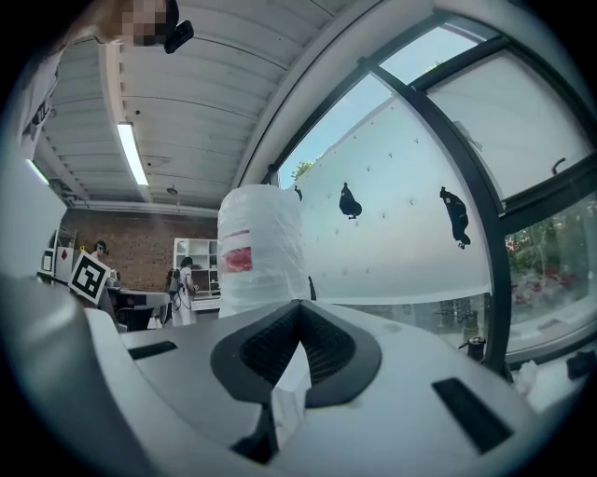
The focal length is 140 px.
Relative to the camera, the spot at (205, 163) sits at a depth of 1.95 meters.
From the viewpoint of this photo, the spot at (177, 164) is 1.75 meters away.
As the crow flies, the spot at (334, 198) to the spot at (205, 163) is 2.28 meters.
